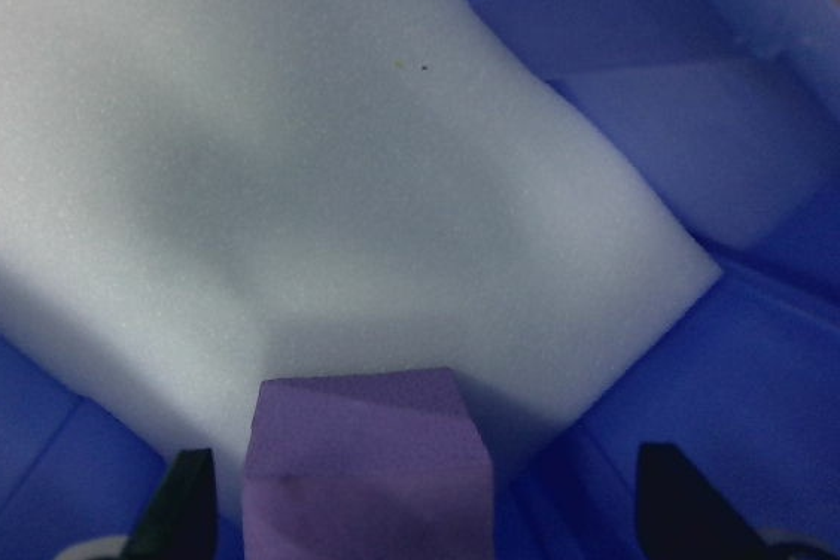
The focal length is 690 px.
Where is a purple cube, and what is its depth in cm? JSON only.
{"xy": [373, 468], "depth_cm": 16.2}
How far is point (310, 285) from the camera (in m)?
0.21
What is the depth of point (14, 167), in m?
0.20
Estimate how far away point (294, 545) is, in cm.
16.0
